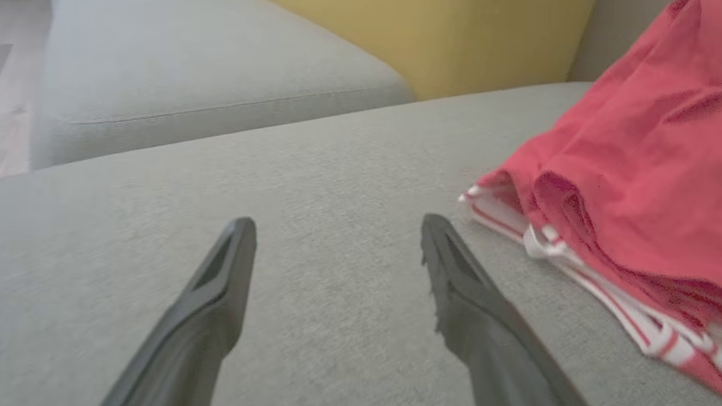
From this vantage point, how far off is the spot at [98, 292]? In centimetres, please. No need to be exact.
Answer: Roughly 22 cm
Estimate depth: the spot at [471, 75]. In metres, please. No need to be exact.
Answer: Roughly 0.69 m
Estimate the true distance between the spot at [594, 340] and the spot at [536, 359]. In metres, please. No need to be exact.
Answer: Roughly 0.19 m
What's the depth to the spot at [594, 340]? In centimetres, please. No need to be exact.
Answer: Roughly 23 cm
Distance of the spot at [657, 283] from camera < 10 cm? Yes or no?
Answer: No
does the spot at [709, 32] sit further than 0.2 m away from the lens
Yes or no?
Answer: Yes
